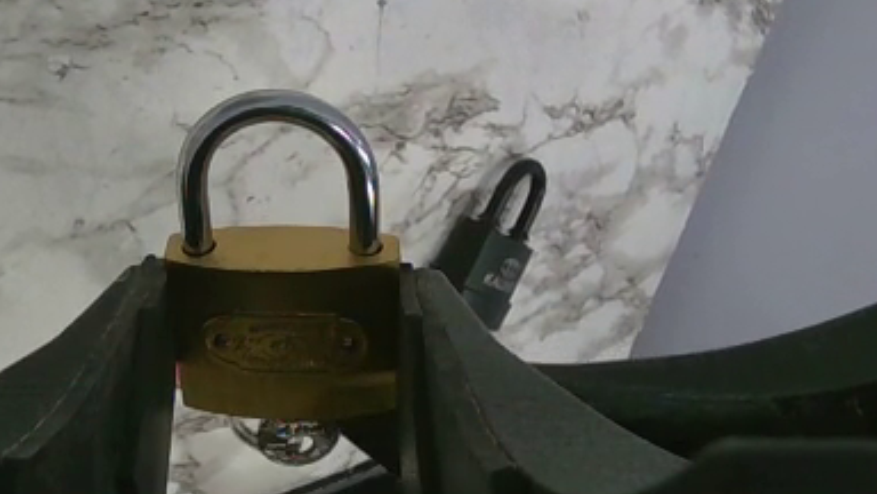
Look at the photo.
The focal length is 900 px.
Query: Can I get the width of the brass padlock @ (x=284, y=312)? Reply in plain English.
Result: Around 3.6 cm, I'd say.
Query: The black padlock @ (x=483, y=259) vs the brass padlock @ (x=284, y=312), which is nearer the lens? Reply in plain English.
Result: Should be the brass padlock.
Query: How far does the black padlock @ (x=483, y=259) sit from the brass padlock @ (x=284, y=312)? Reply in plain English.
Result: Best guess: 31.5 cm.
